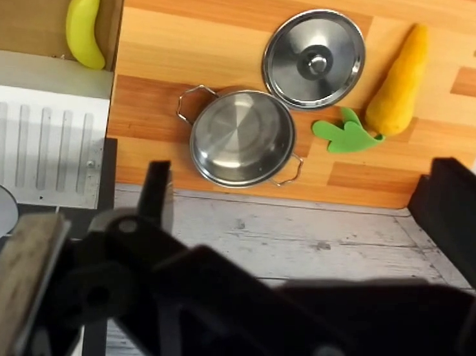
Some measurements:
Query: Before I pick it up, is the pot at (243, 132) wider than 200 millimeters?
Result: no
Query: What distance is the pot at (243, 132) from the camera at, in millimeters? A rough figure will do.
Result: about 455 millimeters
